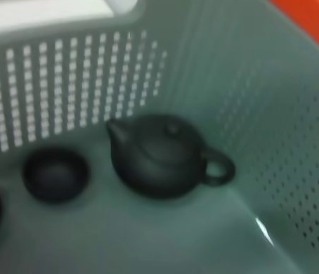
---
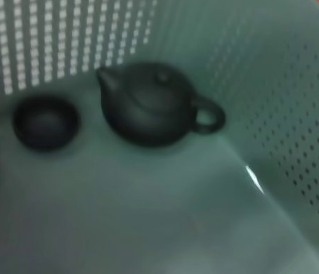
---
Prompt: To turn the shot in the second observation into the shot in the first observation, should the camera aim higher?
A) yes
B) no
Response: A

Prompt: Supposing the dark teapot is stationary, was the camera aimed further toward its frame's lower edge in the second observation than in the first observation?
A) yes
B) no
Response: A

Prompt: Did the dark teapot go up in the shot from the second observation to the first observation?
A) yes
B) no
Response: B

